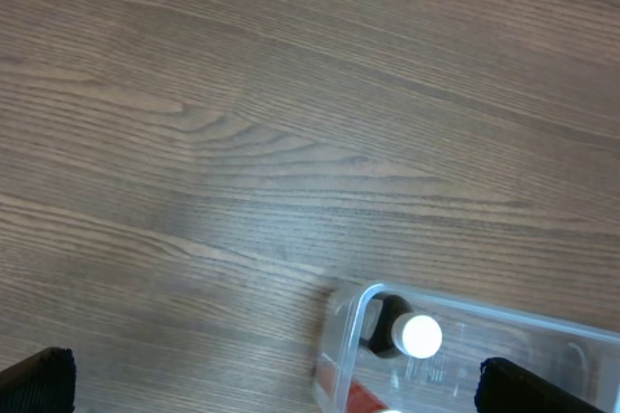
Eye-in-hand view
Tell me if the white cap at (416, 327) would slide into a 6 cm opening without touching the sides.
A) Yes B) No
A) Yes

